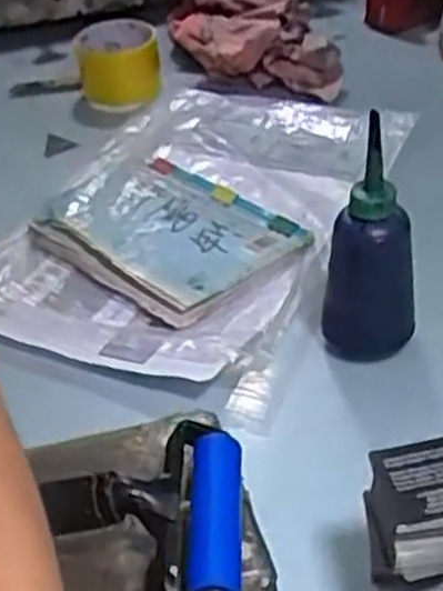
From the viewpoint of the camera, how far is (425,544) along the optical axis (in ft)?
1.387

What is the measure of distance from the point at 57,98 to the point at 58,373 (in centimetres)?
48.6

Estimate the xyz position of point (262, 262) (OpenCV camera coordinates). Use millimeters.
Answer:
(34, -25, 734)

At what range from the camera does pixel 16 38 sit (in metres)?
1.186

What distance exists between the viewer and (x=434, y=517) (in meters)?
0.413

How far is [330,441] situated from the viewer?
59.8 centimetres

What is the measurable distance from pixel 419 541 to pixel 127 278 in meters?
0.377

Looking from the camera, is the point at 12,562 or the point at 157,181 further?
the point at 157,181

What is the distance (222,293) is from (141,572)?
293 mm

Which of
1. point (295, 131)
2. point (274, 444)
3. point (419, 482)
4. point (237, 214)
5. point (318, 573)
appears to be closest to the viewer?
point (419, 482)

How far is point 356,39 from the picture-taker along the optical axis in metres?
1.152

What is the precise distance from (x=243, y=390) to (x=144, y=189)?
28.3cm

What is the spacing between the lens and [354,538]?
0.505 m

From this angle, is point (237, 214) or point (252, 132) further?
point (252, 132)

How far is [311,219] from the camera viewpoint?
79.2 cm

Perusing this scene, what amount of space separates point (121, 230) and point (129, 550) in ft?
1.311

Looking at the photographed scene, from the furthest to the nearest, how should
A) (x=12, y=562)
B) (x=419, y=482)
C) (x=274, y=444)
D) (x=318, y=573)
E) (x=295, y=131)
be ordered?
(x=295, y=131) > (x=274, y=444) > (x=318, y=573) > (x=419, y=482) > (x=12, y=562)

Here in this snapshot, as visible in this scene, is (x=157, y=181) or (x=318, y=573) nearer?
(x=318, y=573)

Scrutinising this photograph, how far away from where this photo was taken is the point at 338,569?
0.503 metres

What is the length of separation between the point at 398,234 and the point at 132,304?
8.72 inches

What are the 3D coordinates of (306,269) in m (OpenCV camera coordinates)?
(0.069, -0.020, 0.725)

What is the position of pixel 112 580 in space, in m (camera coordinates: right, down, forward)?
(-0.056, 0.146, 0.440)

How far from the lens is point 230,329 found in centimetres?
66.1
